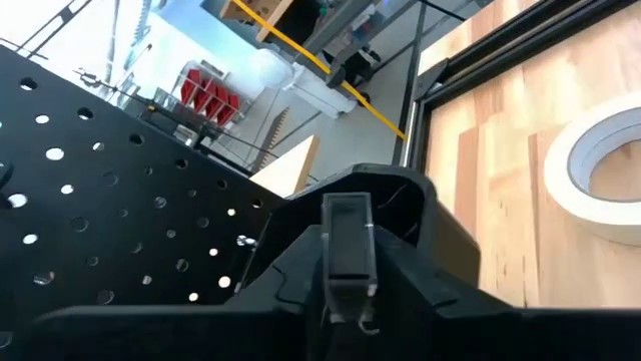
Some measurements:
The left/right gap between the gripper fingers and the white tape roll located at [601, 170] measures 229 mm right.
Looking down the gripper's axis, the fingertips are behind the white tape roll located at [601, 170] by 168 mm.
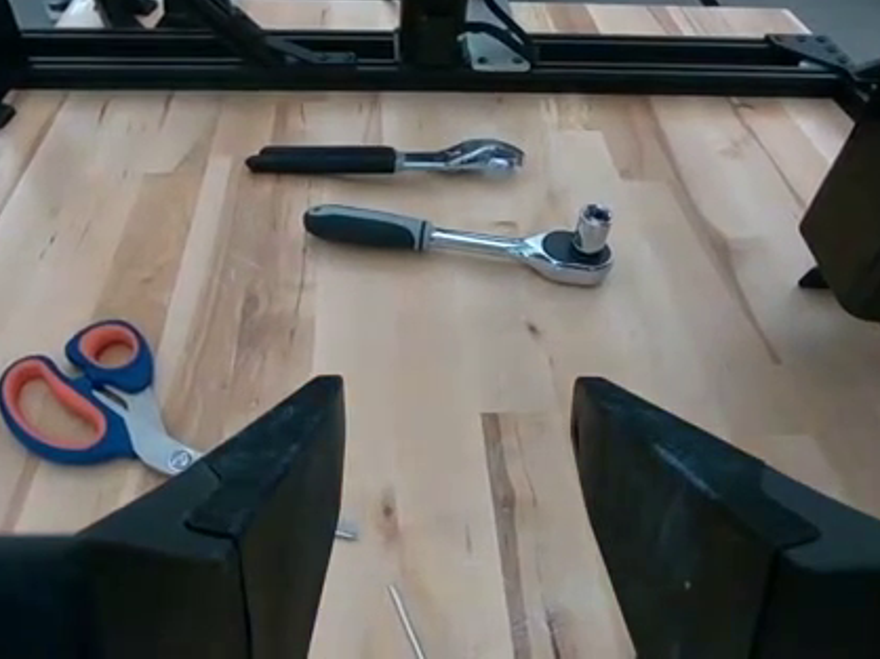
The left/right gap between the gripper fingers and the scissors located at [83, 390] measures 174 mm left.
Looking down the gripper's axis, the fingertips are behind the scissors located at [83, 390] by 215 mm.
